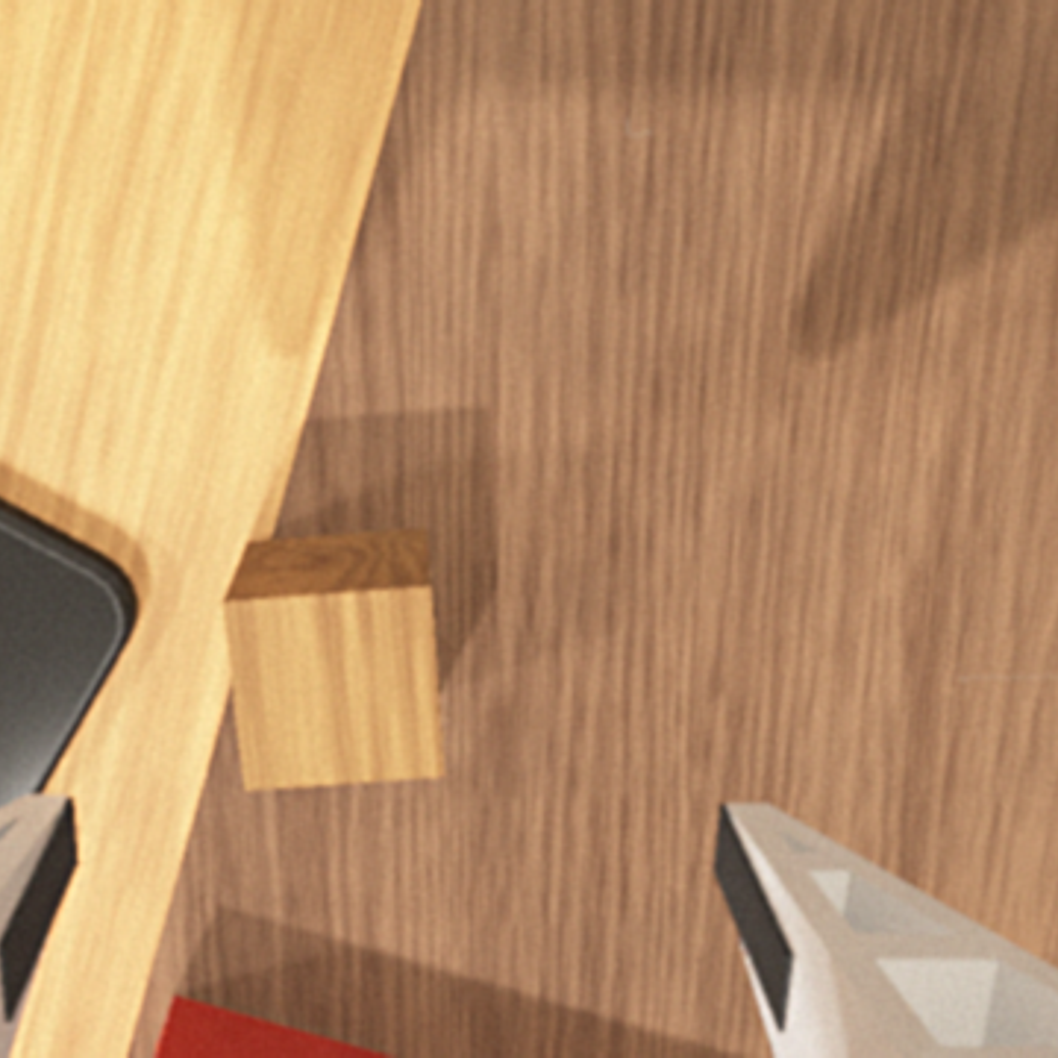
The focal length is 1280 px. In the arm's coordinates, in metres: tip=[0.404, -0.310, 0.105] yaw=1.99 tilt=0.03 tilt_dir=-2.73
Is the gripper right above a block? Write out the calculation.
Block: at (333, 659)
Going straight down, the gripper lands at: (397, 689)
Gap right in the picture ≈ -0.010 m
Gap up in the picture ≈ 0.005 m
Picture right, in the arm's axes = (cos(yaw), sin(yaw)) = (cos(1.99), sin(1.99)) = (-0.407, 0.913)
Picture up, in the arm's axes = (-sin(yaw), cos(yaw)) = (-0.913, -0.407)
Move = gap right × picture right + gap up × picture up = -0.010 × (-0.407, 0.913) + 0.005 × (-0.913, -0.407) = (0.000, -0.011) m
New position = tip + move = (0.404, -0.310) + (0.000, -0.011) = (0.404, -0.321) m
Distance to move = √(0.000² + (-0.011)²) = 0.011 m
Lined up (within 0.02 m)? 0.011 < 0.02, so yes
